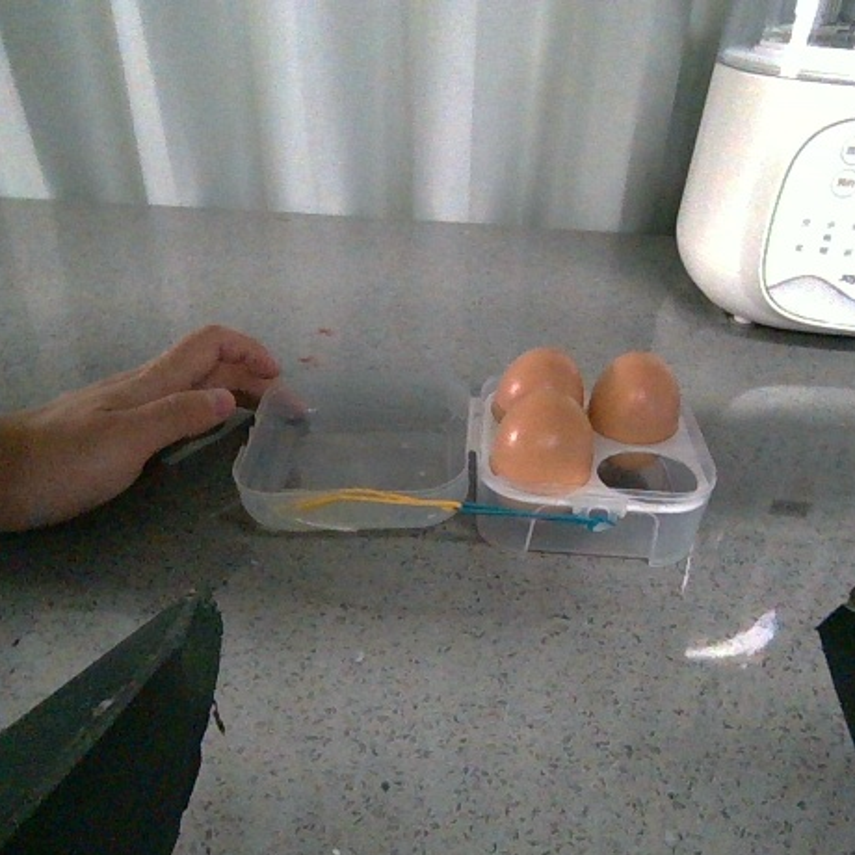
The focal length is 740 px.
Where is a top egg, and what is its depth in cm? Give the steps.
Position in the image: (545, 367)
Endpoints: (498, 387), (579, 372)
Apparent size = √((579 - 498)² + (387 - 372)²) = 82 px
Actual size ≈ 3.7 cm
Depth = focal length · actual size / apparent size = 740 · 3.7 / 82 = 33.4 cm
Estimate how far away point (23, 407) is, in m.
0.40
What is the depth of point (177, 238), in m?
0.67
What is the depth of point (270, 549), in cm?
31.5
